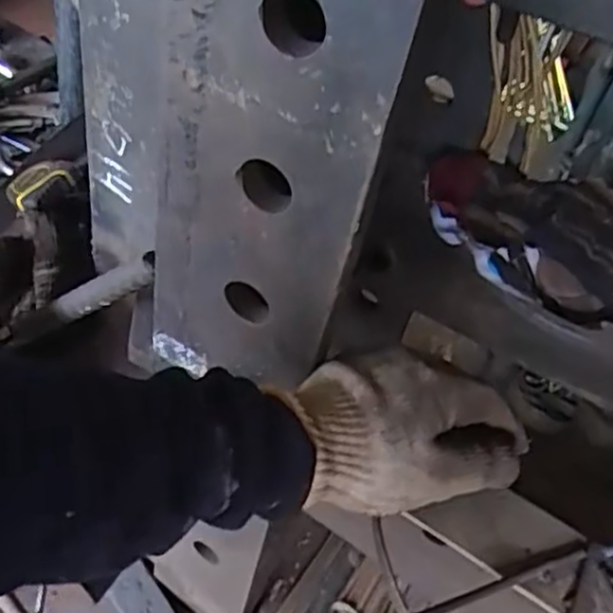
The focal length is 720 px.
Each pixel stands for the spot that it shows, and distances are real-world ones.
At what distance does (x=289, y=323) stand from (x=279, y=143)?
0.120 meters

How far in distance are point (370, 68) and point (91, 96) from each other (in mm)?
296

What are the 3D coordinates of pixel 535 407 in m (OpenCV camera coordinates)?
(0.464, 0.200, 1.541)

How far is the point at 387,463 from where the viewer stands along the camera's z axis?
15.22 inches

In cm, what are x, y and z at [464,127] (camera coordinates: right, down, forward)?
(14.1, -16.1, 63.8)

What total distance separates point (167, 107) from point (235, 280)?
0.111 metres

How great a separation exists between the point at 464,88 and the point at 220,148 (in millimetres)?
323

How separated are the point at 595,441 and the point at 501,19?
1.244m

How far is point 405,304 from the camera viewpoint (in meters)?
0.755

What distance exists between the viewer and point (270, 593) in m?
0.942

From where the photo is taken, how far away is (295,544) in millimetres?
979

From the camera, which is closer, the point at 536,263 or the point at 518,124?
the point at 536,263

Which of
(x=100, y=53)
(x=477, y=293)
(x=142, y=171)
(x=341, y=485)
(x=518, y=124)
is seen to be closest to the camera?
(x=341, y=485)

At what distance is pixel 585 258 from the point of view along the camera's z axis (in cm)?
57.2

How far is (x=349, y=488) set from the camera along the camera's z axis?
39.0cm

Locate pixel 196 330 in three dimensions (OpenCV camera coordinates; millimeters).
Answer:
(-74, 15, 483)

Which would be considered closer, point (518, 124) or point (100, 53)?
point (100, 53)

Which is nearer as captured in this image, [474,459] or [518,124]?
[474,459]

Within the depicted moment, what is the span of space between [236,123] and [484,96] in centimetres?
33.5

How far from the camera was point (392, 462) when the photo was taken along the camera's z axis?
386 mm

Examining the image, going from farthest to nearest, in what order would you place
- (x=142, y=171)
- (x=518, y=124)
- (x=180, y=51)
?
1. (x=518, y=124)
2. (x=142, y=171)
3. (x=180, y=51)

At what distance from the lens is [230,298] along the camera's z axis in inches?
17.27

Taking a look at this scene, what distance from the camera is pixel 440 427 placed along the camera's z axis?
0.403 meters
